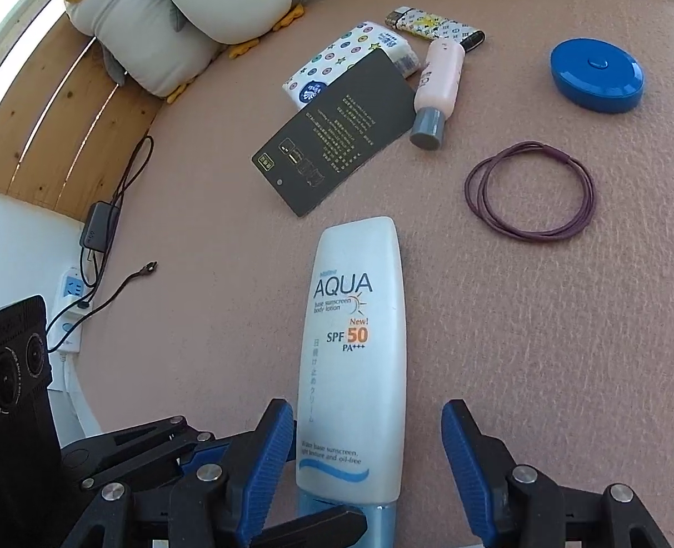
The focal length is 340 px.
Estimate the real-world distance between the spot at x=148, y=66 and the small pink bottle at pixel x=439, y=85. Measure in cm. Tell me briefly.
Close to 41.0 centimetres.
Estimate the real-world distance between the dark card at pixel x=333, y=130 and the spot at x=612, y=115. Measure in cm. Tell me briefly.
Close to 14.3 centimetres.
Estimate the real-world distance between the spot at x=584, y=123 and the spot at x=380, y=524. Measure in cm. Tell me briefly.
Close to 19.1 centimetres.
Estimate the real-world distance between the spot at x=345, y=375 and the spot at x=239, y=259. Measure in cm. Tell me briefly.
Close to 12.0 centimetres.
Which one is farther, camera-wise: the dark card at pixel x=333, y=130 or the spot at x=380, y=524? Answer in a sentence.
The dark card at pixel x=333, y=130 is deeper.
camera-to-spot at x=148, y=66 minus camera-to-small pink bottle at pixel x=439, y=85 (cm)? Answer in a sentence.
The spot at x=148, y=66 sits 20.3 centimetres further back.
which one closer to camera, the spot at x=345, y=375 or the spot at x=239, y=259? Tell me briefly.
The spot at x=345, y=375, by the look of it.
